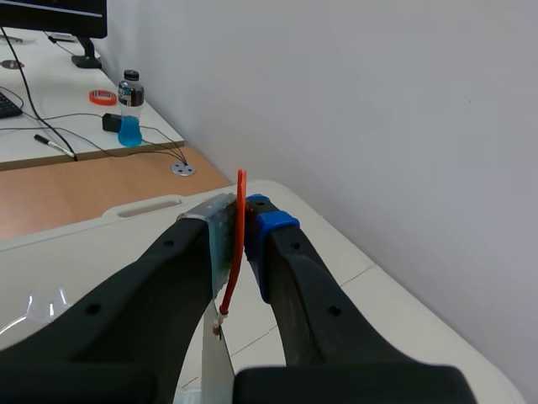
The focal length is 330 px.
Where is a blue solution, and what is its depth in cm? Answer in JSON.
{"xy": [129, 135], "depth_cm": 100.5}
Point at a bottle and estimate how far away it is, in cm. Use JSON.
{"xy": [129, 88], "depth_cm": 90.8}
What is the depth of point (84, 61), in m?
1.376
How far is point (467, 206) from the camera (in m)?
0.547
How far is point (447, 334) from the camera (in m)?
0.480
